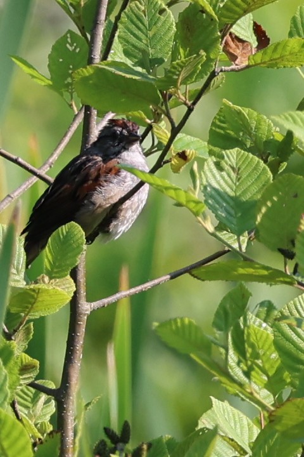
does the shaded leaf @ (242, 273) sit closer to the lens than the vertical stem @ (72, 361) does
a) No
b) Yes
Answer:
b
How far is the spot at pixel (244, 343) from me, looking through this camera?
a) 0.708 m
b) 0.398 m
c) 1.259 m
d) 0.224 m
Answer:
a
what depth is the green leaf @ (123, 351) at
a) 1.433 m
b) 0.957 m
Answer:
b
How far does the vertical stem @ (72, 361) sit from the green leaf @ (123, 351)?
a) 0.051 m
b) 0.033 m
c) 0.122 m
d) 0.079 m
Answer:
d
